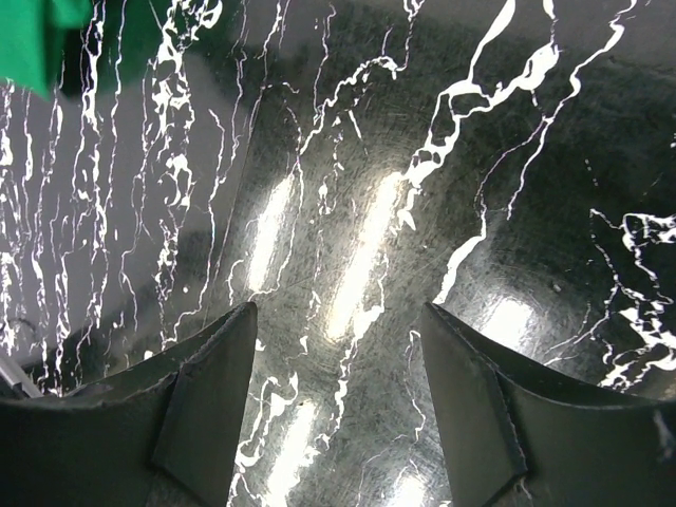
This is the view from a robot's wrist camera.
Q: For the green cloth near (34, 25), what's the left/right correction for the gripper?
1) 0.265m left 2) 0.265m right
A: 1) 0.265m left
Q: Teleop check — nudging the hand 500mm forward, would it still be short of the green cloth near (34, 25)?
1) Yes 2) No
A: 2) No
